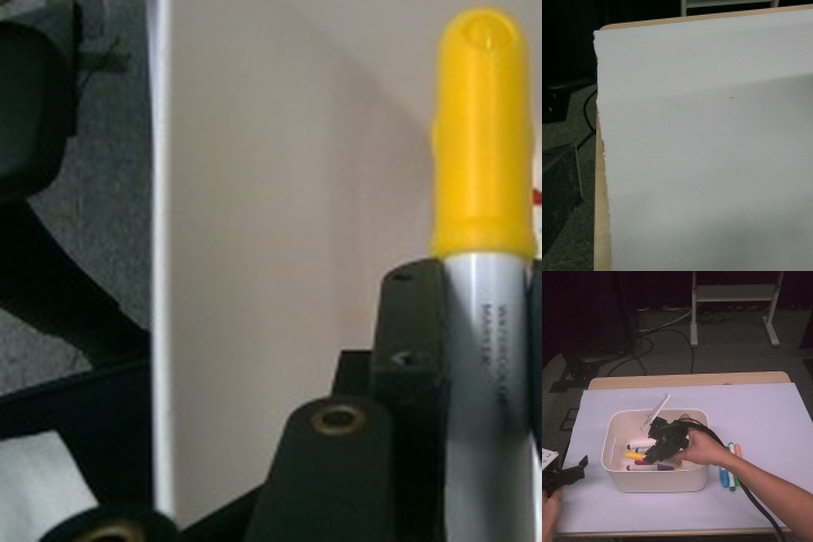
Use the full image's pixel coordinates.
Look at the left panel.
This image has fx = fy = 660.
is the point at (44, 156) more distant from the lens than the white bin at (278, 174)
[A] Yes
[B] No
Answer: A
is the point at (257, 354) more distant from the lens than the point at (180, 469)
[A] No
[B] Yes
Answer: B
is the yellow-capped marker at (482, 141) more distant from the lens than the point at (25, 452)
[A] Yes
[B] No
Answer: B
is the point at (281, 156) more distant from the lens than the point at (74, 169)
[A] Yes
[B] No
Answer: B
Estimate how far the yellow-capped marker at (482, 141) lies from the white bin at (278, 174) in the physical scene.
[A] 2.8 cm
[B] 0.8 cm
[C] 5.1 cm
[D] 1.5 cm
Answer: C
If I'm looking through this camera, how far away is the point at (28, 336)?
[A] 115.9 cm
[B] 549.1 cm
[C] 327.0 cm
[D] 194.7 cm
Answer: A
